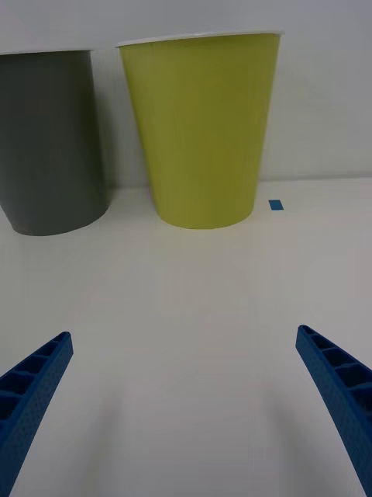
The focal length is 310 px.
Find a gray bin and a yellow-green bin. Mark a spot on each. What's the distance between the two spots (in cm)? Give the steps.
Gray bin: pixel (49, 147), depth: about 38.4 cm
Yellow-green bin: pixel (203, 133), depth: about 35.5 cm
Offset in the image plane: about 19.3 cm
Depth offset = 38.4 - 35.5 = 2.9 cm
Total distance = sqrt(offset in the image plane^2 + depth offset^2) = sqrt(19.3^2 + 2.9^2) = 19.5 cm
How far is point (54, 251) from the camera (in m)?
0.411
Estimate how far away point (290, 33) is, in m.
0.442
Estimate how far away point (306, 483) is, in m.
0.176
